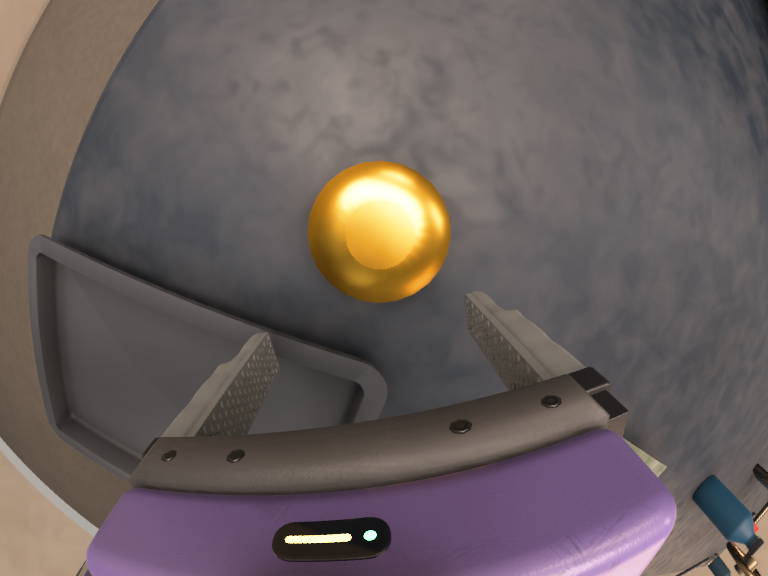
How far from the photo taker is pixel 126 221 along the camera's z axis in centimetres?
21.4

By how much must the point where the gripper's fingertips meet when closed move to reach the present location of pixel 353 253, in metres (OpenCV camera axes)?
(-0.009, -0.045, 0.011)

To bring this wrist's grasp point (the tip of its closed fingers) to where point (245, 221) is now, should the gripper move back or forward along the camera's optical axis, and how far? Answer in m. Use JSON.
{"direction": "forward", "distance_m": 0.036}

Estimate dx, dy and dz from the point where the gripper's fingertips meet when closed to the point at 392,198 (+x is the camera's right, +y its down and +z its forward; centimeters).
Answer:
(1.4, -7.8, 1.1)

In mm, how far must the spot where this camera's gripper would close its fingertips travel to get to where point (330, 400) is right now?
101

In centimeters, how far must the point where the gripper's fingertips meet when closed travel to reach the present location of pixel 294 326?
8.1

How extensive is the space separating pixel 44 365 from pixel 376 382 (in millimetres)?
342

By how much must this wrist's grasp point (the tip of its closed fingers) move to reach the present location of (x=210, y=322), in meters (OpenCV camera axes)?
(-0.106, -0.002, 0.018)

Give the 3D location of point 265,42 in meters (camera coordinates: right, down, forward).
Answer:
(-0.085, -0.176, 0.186)

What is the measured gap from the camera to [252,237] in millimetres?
223

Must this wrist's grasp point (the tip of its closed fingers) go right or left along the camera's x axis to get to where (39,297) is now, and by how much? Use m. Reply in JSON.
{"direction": "left", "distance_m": 0.312}

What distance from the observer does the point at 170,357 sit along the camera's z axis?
24.1 cm

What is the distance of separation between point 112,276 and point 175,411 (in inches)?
5.48

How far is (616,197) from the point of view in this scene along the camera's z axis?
222 millimetres

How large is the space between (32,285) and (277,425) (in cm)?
27.2

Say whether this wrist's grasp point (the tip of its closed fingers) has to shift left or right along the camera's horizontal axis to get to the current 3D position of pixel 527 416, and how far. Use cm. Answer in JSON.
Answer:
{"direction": "right", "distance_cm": 3.8}

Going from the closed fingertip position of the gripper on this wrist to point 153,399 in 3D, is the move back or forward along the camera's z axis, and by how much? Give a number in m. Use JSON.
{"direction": "forward", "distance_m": 0.068}

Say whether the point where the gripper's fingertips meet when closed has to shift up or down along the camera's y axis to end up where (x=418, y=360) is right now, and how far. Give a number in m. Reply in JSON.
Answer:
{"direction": "down", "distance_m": 0.030}

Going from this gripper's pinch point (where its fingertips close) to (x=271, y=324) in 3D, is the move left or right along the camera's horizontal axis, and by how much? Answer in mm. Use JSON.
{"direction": "left", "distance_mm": 75}

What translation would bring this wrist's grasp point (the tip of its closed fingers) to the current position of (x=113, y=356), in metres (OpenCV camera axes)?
(-0.246, 0.039, 0.056)
